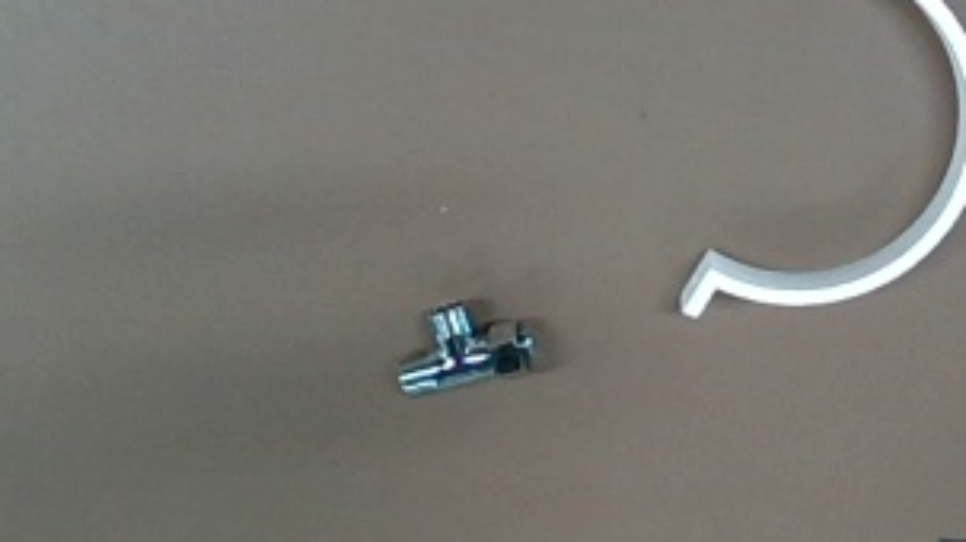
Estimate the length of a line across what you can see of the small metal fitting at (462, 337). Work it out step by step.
Real size: about 3.6 cm
Opposite edges: (455, 302), (471, 380)
Size in pixels = sqrt((471 - 455)^2 + (380 - 302)^2) = 80 px
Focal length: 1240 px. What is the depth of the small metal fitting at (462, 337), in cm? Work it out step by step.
Depth = focal length * real size / size in pixels = 1240 * 3.6 / 80 = 55.8 cm
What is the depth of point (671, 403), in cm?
56.5
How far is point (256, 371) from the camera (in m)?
0.569
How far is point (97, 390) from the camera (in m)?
0.572
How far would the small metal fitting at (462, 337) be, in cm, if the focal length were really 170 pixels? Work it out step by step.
Depth = focal length * real size / size in pixels = 170 * 3.6 / 80 = 7.7 cm
